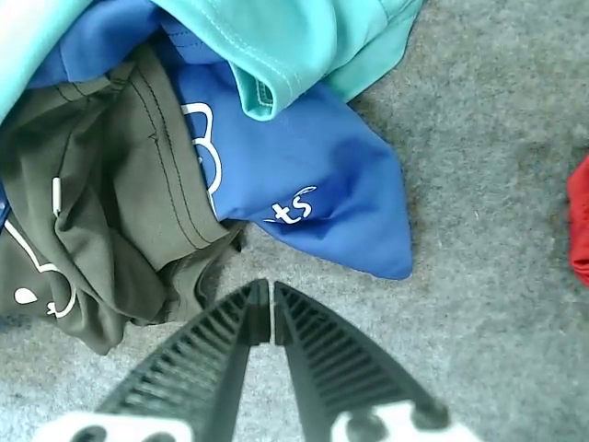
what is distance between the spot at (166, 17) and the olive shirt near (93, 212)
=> They're about 94 mm apart.
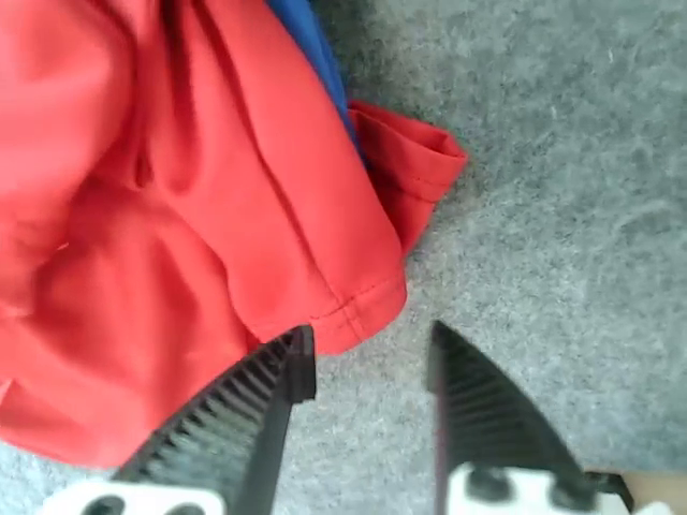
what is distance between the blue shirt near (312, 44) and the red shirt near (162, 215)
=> They're about 69 mm apart.
